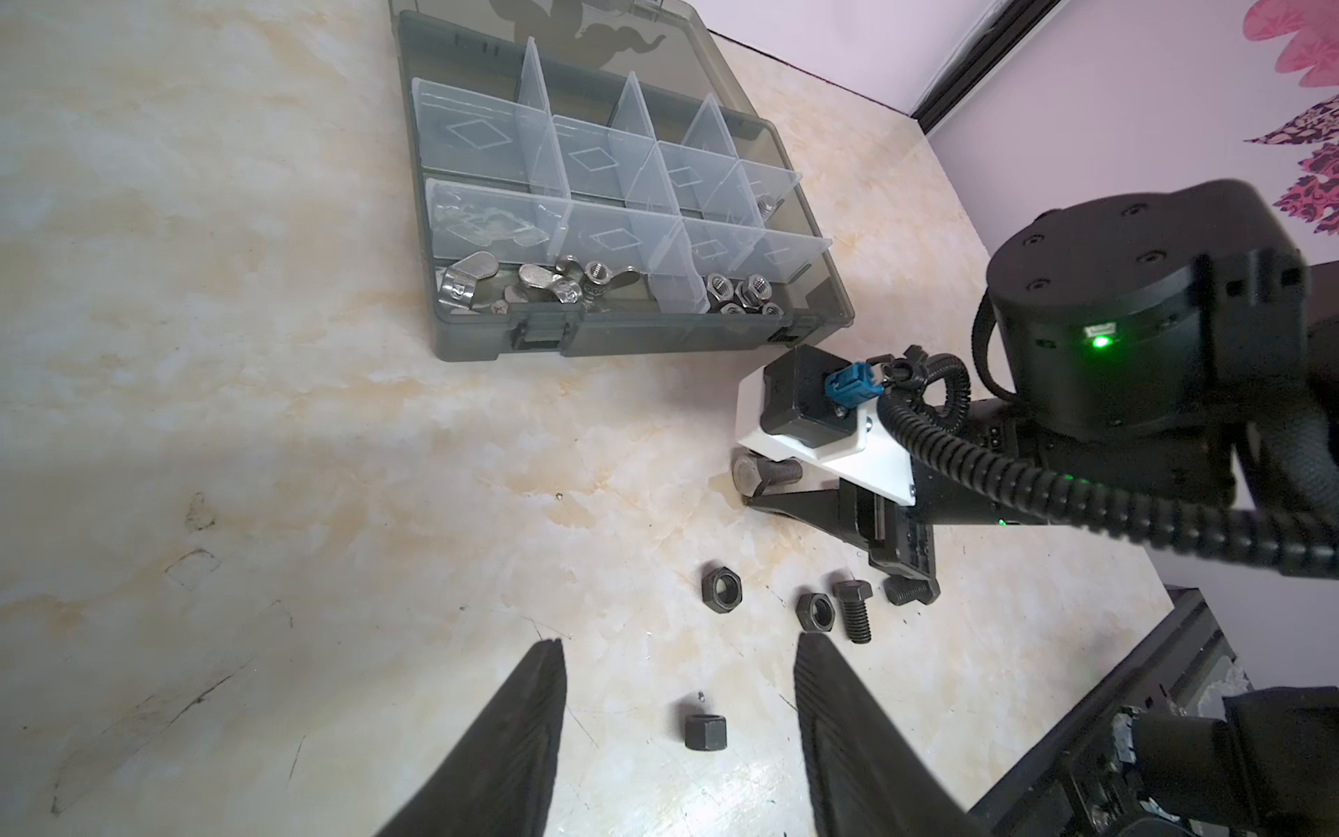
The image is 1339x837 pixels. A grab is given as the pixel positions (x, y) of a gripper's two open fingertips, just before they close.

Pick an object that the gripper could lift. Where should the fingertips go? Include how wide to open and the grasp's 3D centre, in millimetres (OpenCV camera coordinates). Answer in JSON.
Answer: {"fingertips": [[695, 688], [697, 776]], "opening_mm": 35, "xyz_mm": [11, 157, 236]}

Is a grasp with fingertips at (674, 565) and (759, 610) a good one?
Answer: Yes

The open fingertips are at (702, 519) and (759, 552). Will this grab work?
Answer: No

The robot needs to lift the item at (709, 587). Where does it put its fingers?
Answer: [[686, 575], [748, 608]]

